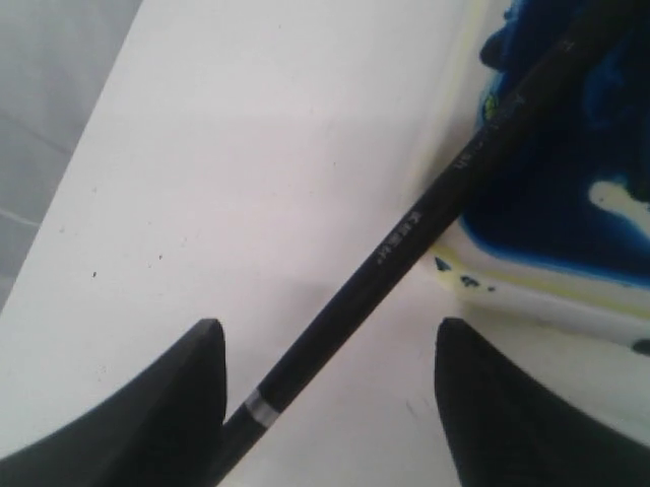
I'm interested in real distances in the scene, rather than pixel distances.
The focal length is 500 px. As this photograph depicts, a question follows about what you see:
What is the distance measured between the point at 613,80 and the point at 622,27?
16 mm

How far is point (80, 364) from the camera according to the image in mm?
205

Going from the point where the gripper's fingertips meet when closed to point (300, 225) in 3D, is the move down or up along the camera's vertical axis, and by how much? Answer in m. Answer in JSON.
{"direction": "up", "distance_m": 0.030}

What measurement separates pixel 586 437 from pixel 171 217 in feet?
0.578

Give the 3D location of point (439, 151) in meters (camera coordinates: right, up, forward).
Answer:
(0.036, 0.022, 0.158)

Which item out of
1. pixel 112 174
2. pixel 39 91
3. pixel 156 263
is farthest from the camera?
pixel 39 91

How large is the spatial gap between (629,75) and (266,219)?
0.123 metres

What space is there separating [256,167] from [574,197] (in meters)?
0.114

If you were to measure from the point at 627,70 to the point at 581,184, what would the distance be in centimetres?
3.6

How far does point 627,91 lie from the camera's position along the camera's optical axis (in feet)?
0.461

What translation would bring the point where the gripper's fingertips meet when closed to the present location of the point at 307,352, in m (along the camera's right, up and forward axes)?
(-0.006, -0.005, 0.020)

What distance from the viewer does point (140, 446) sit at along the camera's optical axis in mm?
69

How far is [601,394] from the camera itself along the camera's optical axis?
122 mm

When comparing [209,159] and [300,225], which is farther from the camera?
[209,159]

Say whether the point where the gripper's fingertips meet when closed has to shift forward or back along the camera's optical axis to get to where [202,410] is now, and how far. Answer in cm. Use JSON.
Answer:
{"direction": "back", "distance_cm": 2.1}

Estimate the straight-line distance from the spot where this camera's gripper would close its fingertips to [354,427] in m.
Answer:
0.039

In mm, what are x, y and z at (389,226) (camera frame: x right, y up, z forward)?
(21, -2, 160)

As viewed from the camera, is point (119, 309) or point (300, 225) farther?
point (119, 309)

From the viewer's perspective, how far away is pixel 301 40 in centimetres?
21.1

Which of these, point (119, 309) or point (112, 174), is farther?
point (112, 174)

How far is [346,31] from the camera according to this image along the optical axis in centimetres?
20.1

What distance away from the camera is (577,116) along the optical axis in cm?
14.4

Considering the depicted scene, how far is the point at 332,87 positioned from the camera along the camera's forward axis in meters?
0.194

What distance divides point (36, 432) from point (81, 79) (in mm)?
222

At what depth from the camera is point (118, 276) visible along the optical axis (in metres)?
0.214

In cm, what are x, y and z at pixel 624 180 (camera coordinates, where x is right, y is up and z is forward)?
(7.9, 1.1, 13.3)

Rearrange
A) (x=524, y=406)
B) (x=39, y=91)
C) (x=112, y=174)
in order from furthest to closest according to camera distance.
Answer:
(x=39, y=91) → (x=112, y=174) → (x=524, y=406)
